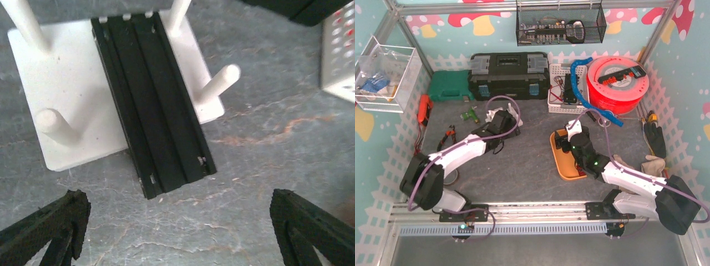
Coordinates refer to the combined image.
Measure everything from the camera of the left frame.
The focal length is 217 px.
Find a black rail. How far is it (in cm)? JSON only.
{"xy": [150, 106], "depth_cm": 17.3}
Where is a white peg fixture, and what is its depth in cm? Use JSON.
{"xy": [78, 106], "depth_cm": 17.4}
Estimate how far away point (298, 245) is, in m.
0.070
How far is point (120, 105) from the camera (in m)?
0.168
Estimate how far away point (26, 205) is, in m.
0.162
